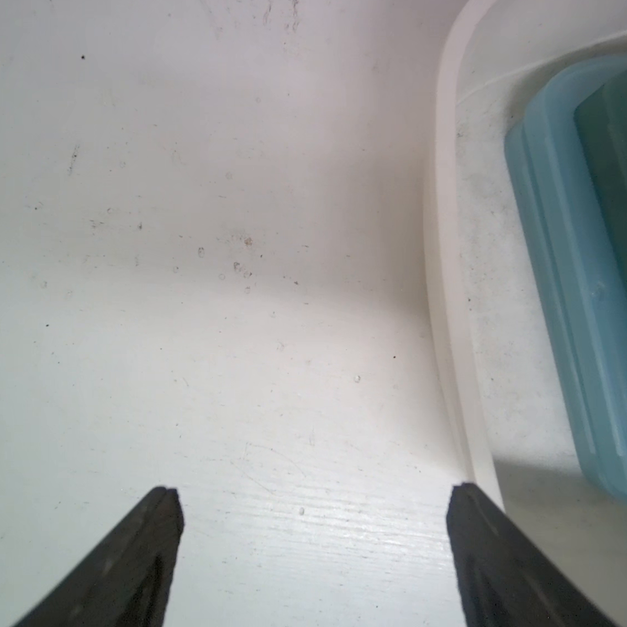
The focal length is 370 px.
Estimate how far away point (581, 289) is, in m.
0.186
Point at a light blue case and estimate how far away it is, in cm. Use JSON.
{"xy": [557, 280], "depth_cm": 20.2}
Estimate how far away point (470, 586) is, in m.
0.085
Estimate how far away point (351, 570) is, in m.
0.212
